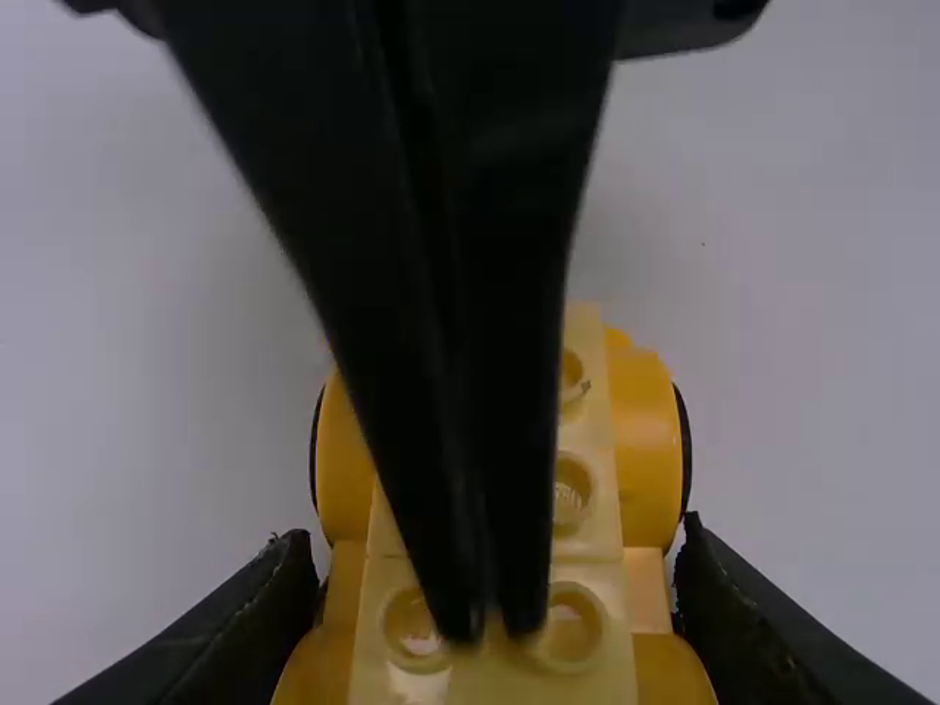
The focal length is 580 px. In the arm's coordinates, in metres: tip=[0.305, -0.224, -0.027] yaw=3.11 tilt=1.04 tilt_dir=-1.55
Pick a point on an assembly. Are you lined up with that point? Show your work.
Assembly: at (582, 507)
Going straight down, the gripper lands at: (485, 566)
Error right in the image ≈ 0.015 m
Error up in the image ≈ 0.000 m
Image right, in the arm's axes = (cos(yaw), sin(yaw)) = (cos(3.11), sin(3.11)) = (-1.000, 0.032)
Image up, in the arm's axes = (-sin(yaw), cos(yaw)) = (-0.032, -1.000)
Move = error right × image right + error up × image up = 0.015 × (-1.000, 0.032) + 0.000 × (-0.032, -1.000) = (-0.015, 0.000) m
Target = tip + move = (0.305, -0.224) + (-0.015, 0.000) = (0.290, -0.224) m
Distance to move = √((-0.015)² + 0.000²) = 0.015 m
Lined up (within 0.02 m)? 0.015 < 0.02, so yes
